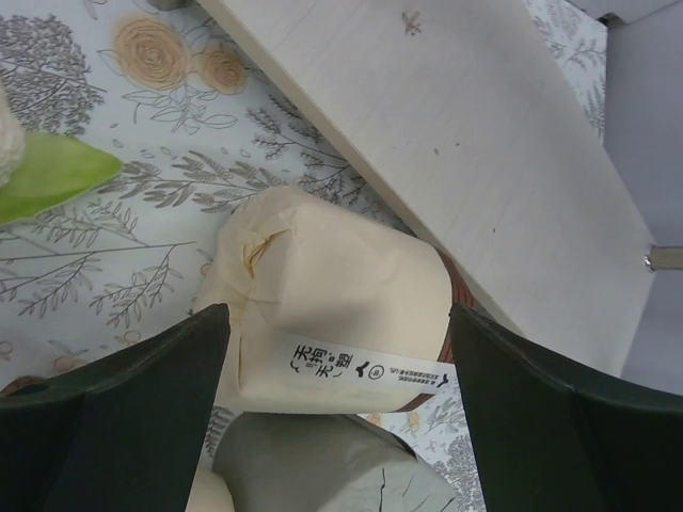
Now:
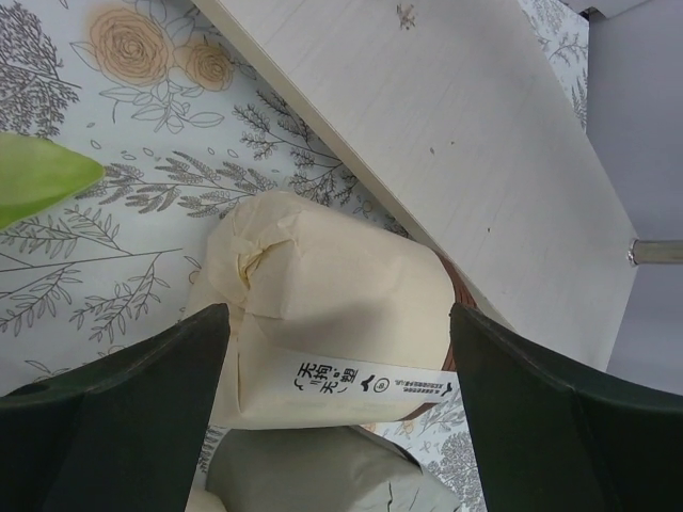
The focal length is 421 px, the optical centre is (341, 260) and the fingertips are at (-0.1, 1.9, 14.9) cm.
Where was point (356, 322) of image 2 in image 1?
[352, 309]
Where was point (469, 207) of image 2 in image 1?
[473, 208]
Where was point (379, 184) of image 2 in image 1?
[383, 183]
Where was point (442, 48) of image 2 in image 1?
[447, 53]
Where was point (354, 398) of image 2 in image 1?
[350, 383]
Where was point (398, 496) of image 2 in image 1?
[391, 481]
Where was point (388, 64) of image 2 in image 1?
[393, 68]
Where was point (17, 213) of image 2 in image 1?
[43, 204]
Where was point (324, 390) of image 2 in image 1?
[320, 374]
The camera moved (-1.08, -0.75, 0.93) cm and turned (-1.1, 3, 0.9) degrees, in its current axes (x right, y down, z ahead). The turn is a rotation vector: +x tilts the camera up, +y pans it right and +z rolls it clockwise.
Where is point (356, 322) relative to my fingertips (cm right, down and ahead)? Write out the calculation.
In image 1: (352, 309)
Lens distortion: small
With the camera's turn undone = (352, 309) rotated by (1.1, -3, -0.9) degrees = (331, 301)
Parallax in x = 331 - 356 = -25 px
Pixels from centre = 331 - 341 = -10 px
Depth = (focal length * move right - pixels from centre * move ahead) / parallax = (421 * (-1.08) - (-10) * 0.93) / (-25) = (-454.68 - (-9.3)) / (-25) = -445.38 / (-25) = 17.8 cm
Right of the camera = (x - centre x) * depth / focal length = (356 - 341) * 17.8 / 421 = 0.6 cm
Down from the camera = (y - centre y) * depth / focal length = (322 - 260) * 17.8 / 421 = 2.6 cm
Offset = (right, down, depth) - fingertips = (0.6, 2.6, 17.8) - (-0.1, 1.9, 14.9) = (0.7, 0.7, 2.9) cm
Between the fingers? no
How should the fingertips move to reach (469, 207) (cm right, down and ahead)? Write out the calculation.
In image 1: (473, 208)
Lens distortion: small
With the camera's turn undone = (473, 208) rotated by (1.1, -3, -0.9) degrees = (449, 199)
Parallax in x = 449 - 469 = -20 px
Pixels from centre = 449 - 341 = 108 px
Depth = (focal length * move right - pixels from centre * move ahead) / parallax = (421 * (-1.08) - 108 * 0.93) / (-20) = (-454.68 - 100.44) / (-20) = -555.12 / (-20) = 27.8 cm
Right of the camera = (x - centre x) * depth / focal length = (469 - 341) * 27.8 / 421 = 8.5 cm
Down from the camera = (y - centre y) * depth / focal length = (207 - 260) * 27.8 / 421 = -3.5 cm
Offset = (right, down, depth) - fingertips = (8.5, -3.5, 27.8) - (-0.1, 1.9, 14.9) = (8.6, -5.4, 12.9) cm
Between the fingers? no
